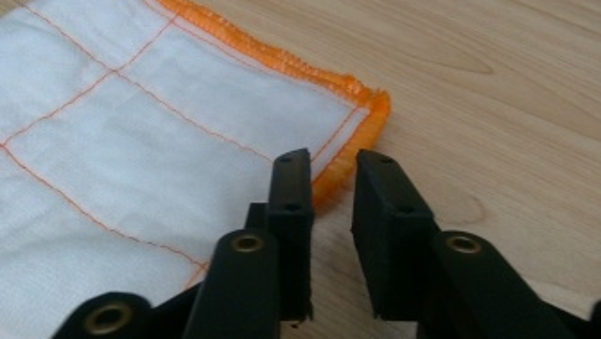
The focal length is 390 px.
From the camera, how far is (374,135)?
121 millimetres

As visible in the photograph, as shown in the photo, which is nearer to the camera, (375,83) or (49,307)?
(49,307)

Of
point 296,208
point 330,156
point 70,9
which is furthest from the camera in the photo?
point 70,9

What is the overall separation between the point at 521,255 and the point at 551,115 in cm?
6.1

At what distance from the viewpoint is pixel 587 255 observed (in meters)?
0.126

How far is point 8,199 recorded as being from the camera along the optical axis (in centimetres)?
11.1

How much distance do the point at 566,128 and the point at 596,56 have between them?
4.5 cm

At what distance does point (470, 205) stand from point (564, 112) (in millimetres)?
60

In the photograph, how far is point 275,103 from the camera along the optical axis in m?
0.140

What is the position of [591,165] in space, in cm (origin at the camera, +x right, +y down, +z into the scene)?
(10.5, -0.1, 14.2)

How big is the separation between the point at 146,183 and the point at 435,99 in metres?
0.110

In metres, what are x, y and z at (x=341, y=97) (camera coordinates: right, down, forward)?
(0.015, -0.026, 0.142)

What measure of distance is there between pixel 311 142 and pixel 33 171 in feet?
0.280

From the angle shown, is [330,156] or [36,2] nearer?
[330,156]

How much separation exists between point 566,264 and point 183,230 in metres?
0.119

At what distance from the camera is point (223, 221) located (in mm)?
101

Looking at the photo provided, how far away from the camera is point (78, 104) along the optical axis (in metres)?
0.128

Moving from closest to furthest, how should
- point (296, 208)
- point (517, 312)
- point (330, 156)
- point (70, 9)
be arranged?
point (517, 312), point (296, 208), point (330, 156), point (70, 9)

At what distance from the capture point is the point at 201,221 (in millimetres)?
109

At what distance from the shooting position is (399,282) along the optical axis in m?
0.077

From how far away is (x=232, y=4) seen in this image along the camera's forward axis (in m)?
0.170

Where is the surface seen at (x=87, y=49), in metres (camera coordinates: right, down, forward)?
(-0.077, -0.043, 0.137)

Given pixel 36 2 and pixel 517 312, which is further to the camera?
pixel 36 2
